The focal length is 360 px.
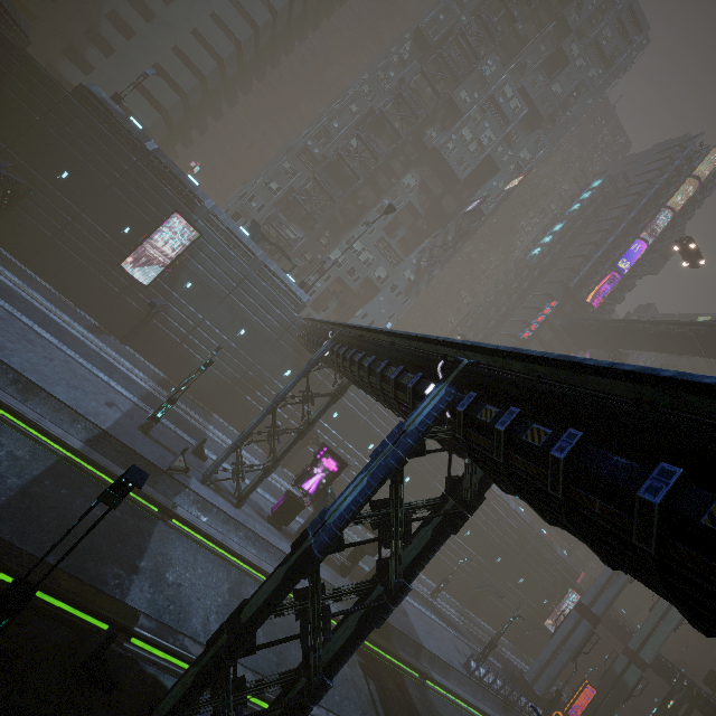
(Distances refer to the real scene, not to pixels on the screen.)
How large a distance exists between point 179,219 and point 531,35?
59387 mm

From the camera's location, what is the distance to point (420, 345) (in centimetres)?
1194

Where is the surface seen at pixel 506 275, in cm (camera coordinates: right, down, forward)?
(2795, -1550, 6750)

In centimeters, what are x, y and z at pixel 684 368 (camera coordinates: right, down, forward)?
(5989, 195, 6575)

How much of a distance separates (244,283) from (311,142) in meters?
25.2

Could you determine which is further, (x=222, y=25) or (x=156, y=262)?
(x=222, y=25)

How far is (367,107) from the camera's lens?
47031 millimetres

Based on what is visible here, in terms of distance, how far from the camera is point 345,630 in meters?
9.53

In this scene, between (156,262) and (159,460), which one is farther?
(156,262)

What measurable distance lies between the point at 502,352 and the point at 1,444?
18.3 m

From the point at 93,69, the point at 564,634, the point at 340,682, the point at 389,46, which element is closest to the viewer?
the point at 340,682

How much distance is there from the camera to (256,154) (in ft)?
238

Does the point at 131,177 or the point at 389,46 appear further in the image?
the point at 389,46

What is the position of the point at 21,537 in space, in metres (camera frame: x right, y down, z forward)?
(-10.77, 5.75, 11.47)

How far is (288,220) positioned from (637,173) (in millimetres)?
63265

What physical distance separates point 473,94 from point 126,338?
5217 cm

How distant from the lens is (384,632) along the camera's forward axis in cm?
2394

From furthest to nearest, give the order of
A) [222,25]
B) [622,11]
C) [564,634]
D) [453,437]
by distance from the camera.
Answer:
[622,11] > [222,25] > [564,634] > [453,437]

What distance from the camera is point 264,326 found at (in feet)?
110

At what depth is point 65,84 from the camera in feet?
125

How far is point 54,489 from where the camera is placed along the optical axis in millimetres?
13969

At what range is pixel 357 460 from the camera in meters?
38.1

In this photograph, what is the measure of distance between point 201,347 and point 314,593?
90.8 ft
